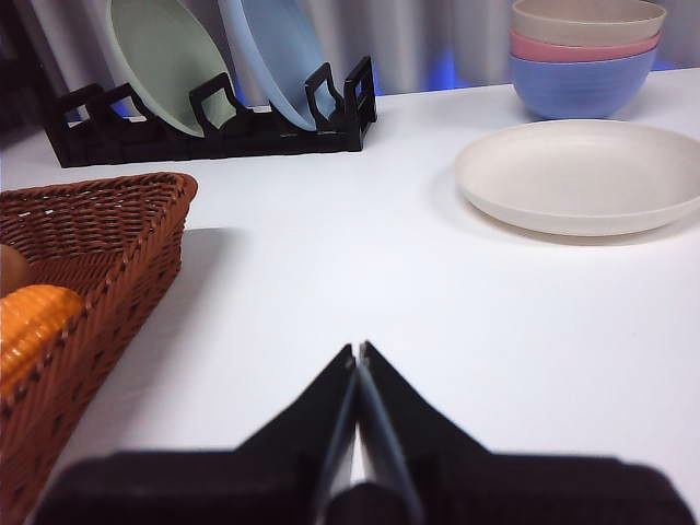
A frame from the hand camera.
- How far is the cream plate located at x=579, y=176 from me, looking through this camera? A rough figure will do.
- The camera's distance to the cream plate located at x=579, y=176 comes out to 42 centimeters.
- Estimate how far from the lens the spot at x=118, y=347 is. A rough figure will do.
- The distance between the lens and the spot at x=118, y=347 is 29 centimeters.
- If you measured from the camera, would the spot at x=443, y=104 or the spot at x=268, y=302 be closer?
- In the comparison between the spot at x=443, y=104 and the spot at x=268, y=302, the closer to the camera is the spot at x=268, y=302.
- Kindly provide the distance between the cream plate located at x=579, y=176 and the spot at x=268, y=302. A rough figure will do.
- A straight line from the cream plate located at x=579, y=176 to the spot at x=268, y=302 would be 28 centimeters long.
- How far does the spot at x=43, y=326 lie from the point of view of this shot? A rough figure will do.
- The spot at x=43, y=326 has a depth from the camera of 25 centimeters.
